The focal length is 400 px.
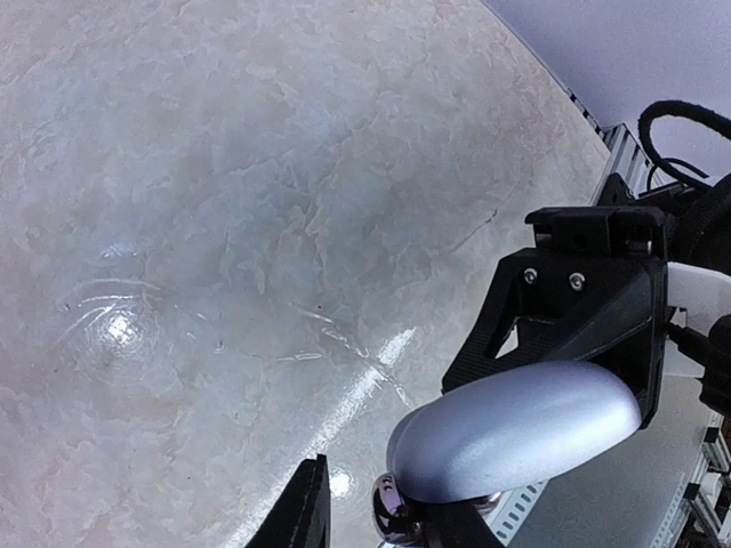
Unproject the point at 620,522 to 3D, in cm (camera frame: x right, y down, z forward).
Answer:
(33.6, 32.7, 38.9)

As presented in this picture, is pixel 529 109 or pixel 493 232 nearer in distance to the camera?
pixel 493 232

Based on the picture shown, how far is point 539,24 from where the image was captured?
1.509 ft

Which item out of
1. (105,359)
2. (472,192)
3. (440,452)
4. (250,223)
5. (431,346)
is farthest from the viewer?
(472,192)

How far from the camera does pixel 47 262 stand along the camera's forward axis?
0.723ft

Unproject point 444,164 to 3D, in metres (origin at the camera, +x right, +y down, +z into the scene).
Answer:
(0.071, -0.099, 0.352)

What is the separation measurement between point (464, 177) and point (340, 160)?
0.119 metres

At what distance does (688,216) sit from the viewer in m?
0.164

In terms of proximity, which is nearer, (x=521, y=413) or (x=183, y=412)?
(x=521, y=413)

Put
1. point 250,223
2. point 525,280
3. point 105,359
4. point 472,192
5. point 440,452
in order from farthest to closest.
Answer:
point 472,192 → point 250,223 → point 105,359 → point 525,280 → point 440,452

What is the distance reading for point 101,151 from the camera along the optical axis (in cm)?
24.4

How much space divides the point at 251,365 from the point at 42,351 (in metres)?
0.154

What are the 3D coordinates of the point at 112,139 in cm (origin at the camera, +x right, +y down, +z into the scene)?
(-18.9, -10.0, 24.8)

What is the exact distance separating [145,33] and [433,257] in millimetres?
317

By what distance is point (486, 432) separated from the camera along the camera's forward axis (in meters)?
0.071

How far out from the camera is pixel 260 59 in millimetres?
301

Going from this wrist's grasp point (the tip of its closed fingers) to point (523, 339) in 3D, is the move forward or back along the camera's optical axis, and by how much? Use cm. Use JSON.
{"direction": "forward", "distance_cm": 5.9}

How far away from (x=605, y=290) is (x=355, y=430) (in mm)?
223

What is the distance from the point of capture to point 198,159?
10.68 inches

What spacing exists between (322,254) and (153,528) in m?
0.242

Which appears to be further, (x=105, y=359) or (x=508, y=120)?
(x=508, y=120)

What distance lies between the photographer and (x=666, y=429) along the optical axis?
44.2 cm

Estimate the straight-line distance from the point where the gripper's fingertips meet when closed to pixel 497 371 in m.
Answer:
0.046

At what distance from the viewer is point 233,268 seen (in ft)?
0.891

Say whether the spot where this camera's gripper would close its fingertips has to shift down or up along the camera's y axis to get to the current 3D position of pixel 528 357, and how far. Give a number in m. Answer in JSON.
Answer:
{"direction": "up", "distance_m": 0.026}

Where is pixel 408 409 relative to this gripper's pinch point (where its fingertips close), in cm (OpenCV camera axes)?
(3.1, 5.5, 21.1)

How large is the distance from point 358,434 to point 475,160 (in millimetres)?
267
